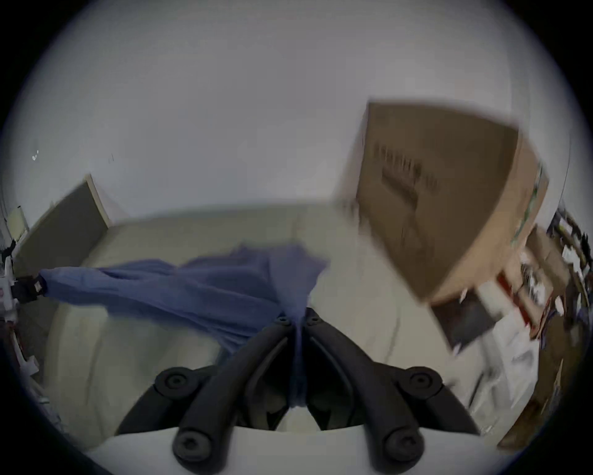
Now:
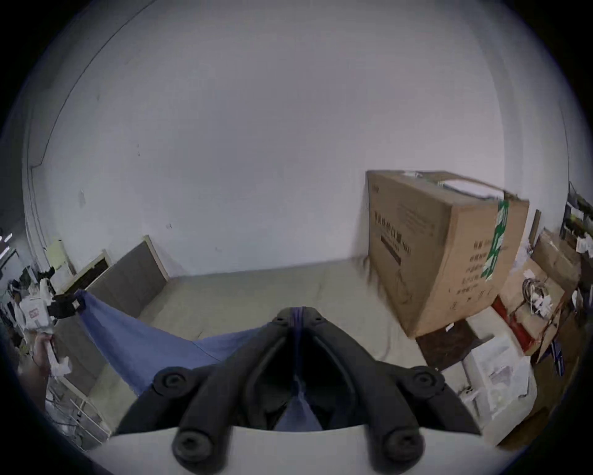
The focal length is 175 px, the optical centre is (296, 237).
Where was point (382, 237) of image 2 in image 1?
[384, 173]
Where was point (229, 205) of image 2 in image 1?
[181, 117]
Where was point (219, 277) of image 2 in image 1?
[163, 218]
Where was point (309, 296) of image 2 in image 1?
[277, 242]
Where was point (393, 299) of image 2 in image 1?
[396, 256]
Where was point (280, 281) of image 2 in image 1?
[238, 221]
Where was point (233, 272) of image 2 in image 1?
[180, 211]
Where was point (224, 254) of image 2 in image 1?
[170, 187]
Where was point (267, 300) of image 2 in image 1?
[217, 245]
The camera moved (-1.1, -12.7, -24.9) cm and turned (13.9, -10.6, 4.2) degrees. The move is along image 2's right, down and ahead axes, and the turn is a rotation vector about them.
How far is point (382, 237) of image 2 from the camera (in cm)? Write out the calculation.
Match in image 1: (384, 173)
Lens distortion: too large to triangulate
Depth by eye: about 76.9 cm
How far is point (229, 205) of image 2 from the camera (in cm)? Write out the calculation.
Match in image 1: (181, 117)
Lens distortion: too large to triangulate
Depth by eye: about 92.1 cm
